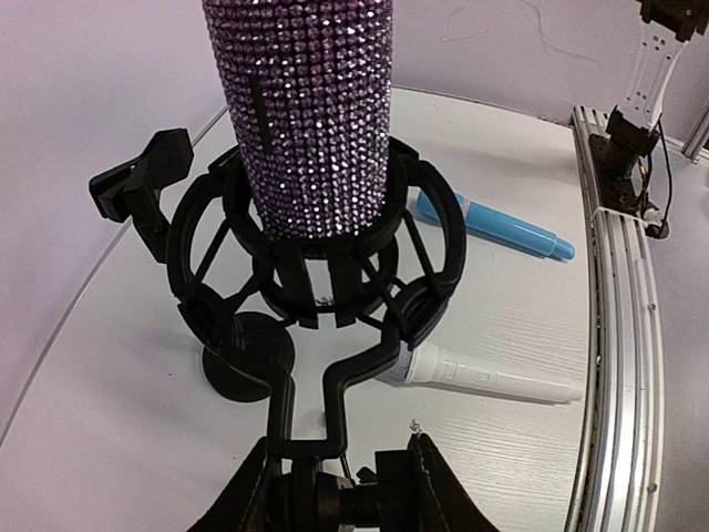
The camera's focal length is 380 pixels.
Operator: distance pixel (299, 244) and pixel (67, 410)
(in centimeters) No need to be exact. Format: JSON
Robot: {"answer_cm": 50}
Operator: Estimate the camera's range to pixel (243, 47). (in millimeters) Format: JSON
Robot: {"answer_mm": 60}
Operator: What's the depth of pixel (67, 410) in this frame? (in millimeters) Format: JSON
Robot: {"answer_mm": 381}
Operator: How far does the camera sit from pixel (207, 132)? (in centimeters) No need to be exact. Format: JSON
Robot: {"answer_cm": 69}
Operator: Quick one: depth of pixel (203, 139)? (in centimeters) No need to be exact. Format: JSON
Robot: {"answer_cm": 68}
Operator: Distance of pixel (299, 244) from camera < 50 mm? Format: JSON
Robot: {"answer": false}
